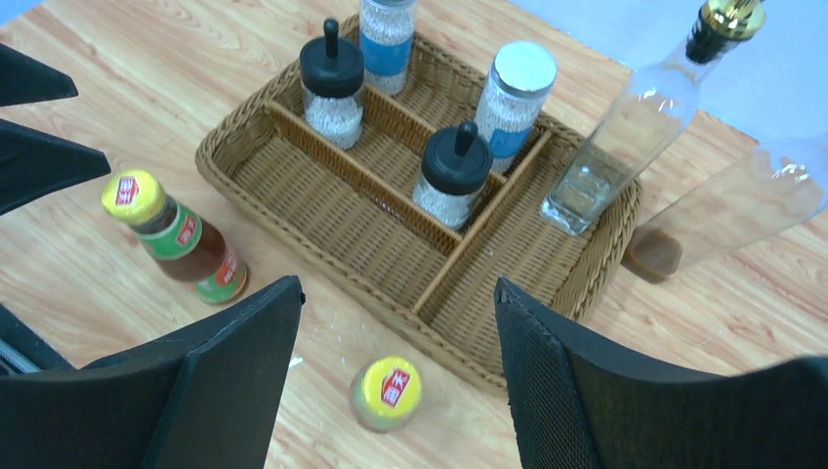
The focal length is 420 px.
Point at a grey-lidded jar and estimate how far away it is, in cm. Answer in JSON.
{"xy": [332, 63], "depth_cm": 39.6}
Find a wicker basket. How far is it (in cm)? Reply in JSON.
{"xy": [323, 194], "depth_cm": 46.3}
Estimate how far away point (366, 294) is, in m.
0.37
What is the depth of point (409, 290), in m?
0.43
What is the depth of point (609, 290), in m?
0.46
